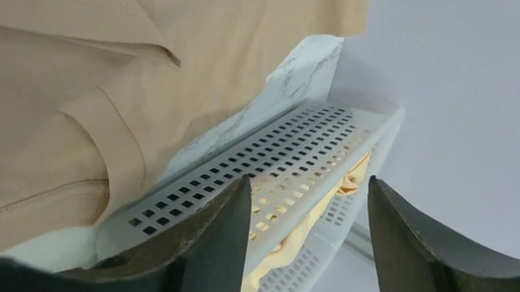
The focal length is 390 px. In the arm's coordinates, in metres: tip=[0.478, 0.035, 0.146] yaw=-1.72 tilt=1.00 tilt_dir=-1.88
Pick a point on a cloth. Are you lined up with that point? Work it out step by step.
Cloth: at (151, 10)
Spot straight below the gripper: (83, 54)
Offset right in the image ≈ 0.043 m
Offset up in the image ≈ -0.003 m
Image right, in the arm's axes = (cos(yaw), sin(yaw)) = (cos(-1.72), sin(-1.72)) = (-0.149, -0.989)
Image up, in the arm's axes = (-sin(yaw), cos(yaw)) = (0.989, -0.149)
Move = offset right × image right + offset up × image up = 0.043 × (-0.149, -0.989) + (-0.003) × (0.989, -0.149) = (-0.009, -0.042) m
Goal = tip + move = (0.478, 0.035) + (-0.009, -0.042) = (0.469, -0.007) m
Length of the move = √((-0.009)² + (-0.042)²) = 0.043 m
Lined up (within 0.02 m)? 0.043 ≥ 0.02, so no
